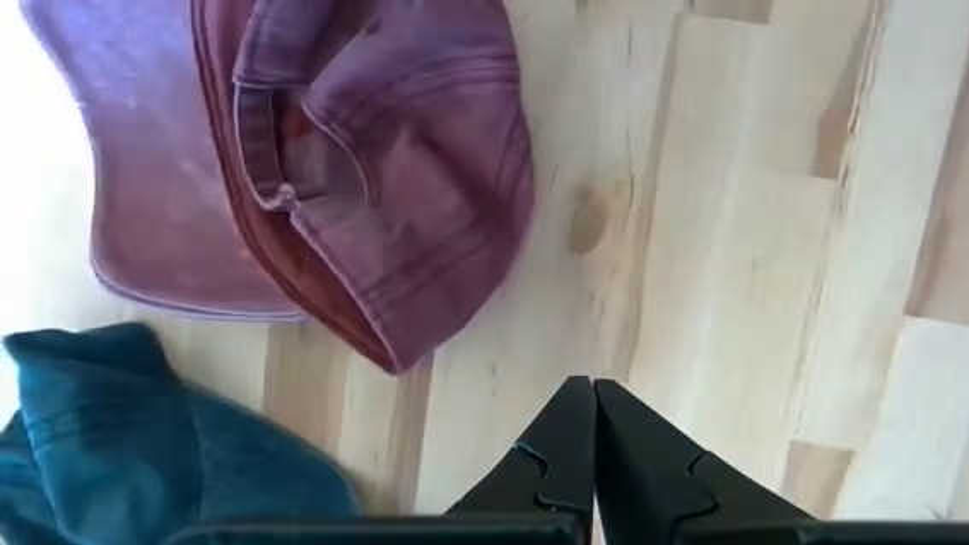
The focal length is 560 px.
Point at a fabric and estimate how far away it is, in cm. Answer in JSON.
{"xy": [363, 91], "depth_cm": 24.3}
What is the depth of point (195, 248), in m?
0.267
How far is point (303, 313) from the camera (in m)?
0.268
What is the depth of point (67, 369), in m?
0.246
